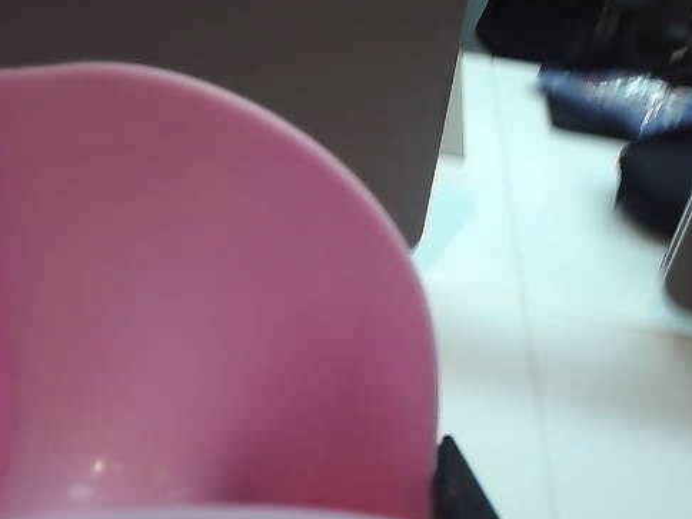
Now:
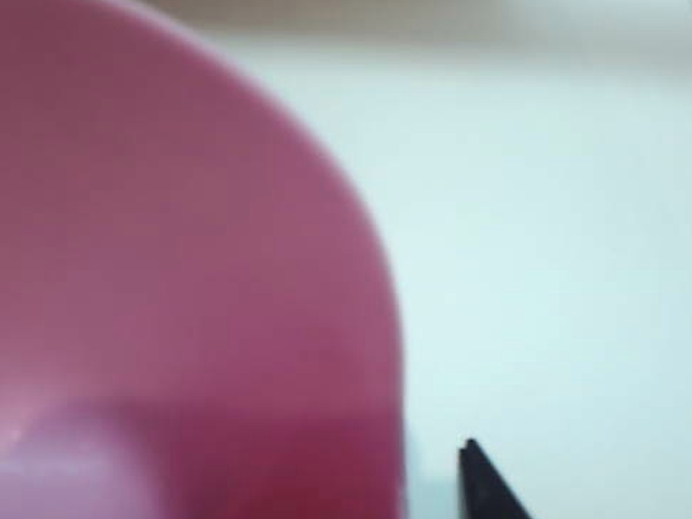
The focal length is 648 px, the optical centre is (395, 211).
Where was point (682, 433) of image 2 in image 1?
out of view
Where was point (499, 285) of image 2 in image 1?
out of view
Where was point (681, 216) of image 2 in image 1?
out of view
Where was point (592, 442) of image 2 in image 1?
out of view
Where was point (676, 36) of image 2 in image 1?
[507, 354]
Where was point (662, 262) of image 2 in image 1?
out of view
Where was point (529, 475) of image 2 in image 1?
out of view
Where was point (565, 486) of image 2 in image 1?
out of view
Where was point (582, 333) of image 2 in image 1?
out of view
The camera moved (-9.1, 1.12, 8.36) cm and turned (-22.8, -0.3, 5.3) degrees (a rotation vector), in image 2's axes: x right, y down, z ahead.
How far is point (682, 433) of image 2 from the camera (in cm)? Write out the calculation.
Same point in image 1: out of view, so can't triangulate
Depth ≈ 25.5 cm
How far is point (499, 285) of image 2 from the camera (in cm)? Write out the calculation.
Same point in image 1: out of view, so can't triangulate
Depth ≈ 29.1 cm
